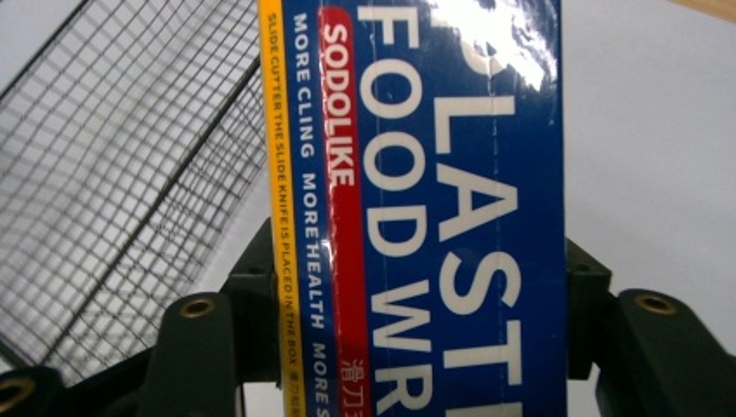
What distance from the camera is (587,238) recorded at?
0.24 m

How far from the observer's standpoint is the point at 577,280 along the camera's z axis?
0.07 m

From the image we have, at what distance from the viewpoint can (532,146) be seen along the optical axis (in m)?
0.07

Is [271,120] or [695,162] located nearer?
[271,120]

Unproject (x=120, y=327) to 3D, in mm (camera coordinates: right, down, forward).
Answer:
(-173, 84, 263)

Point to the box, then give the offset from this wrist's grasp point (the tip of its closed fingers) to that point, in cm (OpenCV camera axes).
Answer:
[434, 200], offset (0.3, -0.8, -4.4)

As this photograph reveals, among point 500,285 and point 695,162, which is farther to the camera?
point 695,162

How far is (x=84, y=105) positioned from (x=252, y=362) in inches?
13.82

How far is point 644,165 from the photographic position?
24.7 centimetres

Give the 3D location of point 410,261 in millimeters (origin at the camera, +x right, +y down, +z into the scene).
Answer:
(8, 10, 69)

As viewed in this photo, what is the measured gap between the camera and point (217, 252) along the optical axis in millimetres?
270

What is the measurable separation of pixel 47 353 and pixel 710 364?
356 mm

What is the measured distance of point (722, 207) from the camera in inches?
9.21

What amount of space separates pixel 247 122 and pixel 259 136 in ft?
0.05

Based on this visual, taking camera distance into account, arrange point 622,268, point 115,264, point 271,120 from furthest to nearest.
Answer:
point 115,264 > point 622,268 > point 271,120

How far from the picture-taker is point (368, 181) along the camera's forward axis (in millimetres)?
68

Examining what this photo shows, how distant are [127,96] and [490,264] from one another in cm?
35.1

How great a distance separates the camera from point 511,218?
0.227 ft
